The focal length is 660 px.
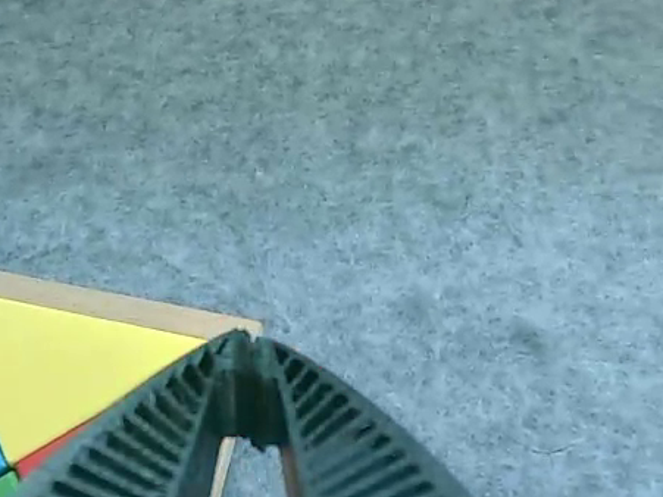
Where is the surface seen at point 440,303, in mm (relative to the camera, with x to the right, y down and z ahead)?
(36, 18, 226)

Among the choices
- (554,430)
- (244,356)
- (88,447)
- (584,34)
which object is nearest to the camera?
(88,447)

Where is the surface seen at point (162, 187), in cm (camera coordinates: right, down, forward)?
(-6.4, -2.3, 24.8)

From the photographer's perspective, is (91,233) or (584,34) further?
(584,34)

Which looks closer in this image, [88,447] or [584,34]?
[88,447]

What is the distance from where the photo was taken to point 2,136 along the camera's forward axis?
25.9 cm

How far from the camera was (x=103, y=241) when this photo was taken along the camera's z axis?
23.6cm

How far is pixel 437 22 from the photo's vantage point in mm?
294

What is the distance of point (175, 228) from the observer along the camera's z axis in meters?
0.239

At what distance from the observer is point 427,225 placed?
241 mm

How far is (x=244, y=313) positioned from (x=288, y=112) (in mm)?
90

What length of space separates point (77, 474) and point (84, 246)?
0.523 feet

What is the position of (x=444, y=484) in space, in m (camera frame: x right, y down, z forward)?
(0.015, 0.031, 0.090)

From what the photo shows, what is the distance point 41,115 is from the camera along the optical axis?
0.868ft

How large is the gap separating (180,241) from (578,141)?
0.515ft

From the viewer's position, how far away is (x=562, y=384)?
21.4 cm

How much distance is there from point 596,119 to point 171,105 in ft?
0.559

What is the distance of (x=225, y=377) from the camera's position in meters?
0.116

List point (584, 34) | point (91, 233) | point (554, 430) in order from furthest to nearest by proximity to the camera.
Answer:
1. point (584, 34)
2. point (91, 233)
3. point (554, 430)

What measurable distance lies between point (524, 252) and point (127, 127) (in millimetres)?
160

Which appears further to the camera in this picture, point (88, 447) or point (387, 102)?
point (387, 102)

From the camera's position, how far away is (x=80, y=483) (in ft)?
0.280

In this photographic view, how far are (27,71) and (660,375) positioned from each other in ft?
0.877
